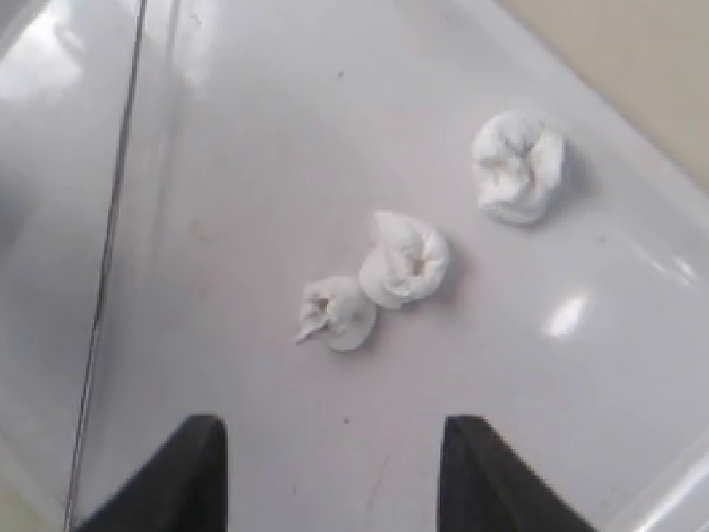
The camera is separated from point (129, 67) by 23.1 centimetres.
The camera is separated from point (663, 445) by 21.4 centimetres.
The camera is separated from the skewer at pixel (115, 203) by 23.5 centimetres.
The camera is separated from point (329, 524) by 23.1 centimetres.
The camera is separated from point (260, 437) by 23.2 centimetres.
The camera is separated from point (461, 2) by 20.8 centimetres.
